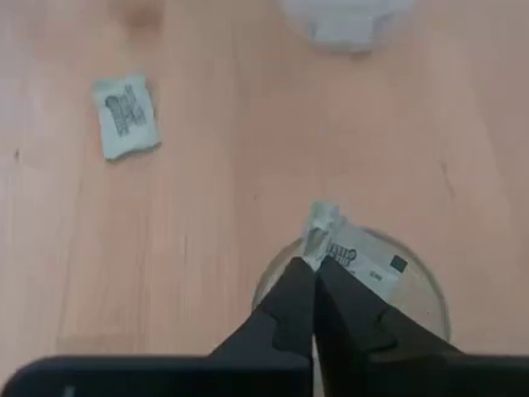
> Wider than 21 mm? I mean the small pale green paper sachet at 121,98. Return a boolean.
true
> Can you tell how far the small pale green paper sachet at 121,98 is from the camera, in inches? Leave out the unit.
9.6
